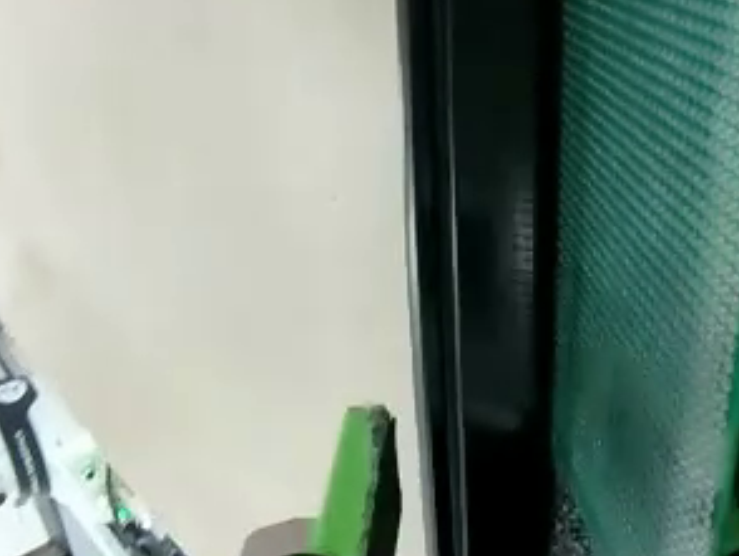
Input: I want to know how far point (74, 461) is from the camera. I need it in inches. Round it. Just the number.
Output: 36
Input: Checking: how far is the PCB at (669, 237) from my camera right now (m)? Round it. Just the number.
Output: 0.13
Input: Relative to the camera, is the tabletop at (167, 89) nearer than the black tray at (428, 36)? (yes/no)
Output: No
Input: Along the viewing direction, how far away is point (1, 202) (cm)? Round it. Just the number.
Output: 59
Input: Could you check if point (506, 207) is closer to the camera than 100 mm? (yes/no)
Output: No
